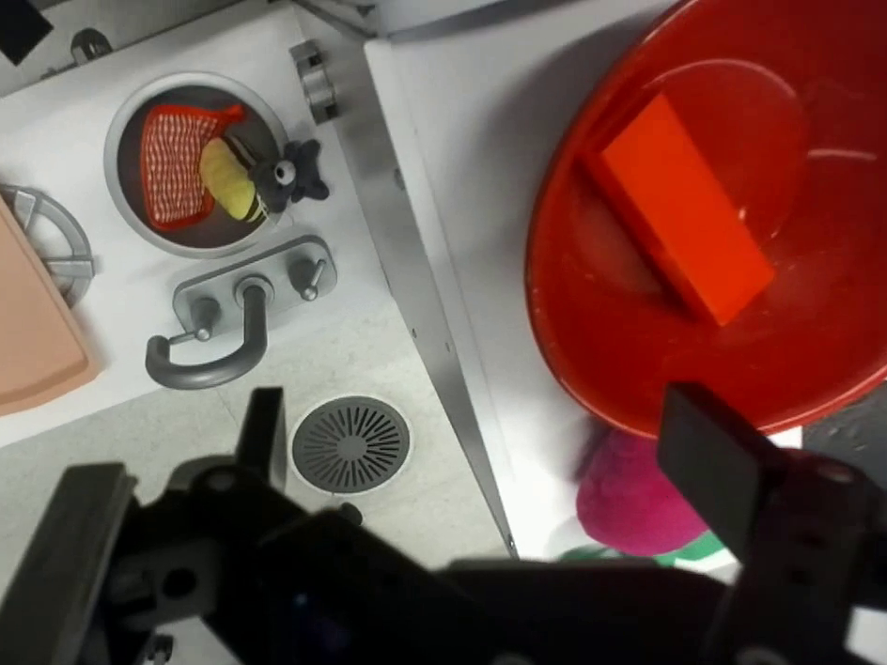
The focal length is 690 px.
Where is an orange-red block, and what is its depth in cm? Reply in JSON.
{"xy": [687, 212], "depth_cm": 23.9}
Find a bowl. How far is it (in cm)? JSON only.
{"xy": [869, 273], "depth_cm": 25.2}
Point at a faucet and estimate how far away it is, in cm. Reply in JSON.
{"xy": [207, 373], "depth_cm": 52.2}
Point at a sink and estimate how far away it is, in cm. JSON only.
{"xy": [115, 159], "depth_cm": 59.3}
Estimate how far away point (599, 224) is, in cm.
25.5
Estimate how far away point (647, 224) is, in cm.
23.7
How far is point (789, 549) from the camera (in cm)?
9.0
